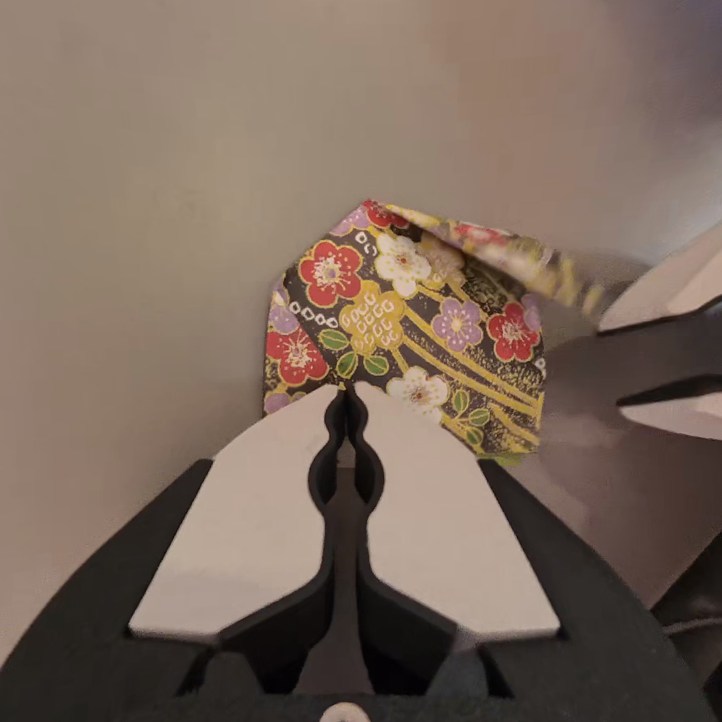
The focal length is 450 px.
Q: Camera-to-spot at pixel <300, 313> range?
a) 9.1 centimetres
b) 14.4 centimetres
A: b) 14.4 centimetres
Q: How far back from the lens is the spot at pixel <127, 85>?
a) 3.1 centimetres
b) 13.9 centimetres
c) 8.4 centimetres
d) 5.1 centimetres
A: b) 13.9 centimetres
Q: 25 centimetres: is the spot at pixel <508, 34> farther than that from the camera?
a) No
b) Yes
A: a) No
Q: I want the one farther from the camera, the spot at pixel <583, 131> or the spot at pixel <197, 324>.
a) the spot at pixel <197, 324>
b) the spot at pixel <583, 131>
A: b) the spot at pixel <583, 131>
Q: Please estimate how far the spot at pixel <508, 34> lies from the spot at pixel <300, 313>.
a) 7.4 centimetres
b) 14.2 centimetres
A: b) 14.2 centimetres
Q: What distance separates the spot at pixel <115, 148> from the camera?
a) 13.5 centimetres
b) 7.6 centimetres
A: a) 13.5 centimetres
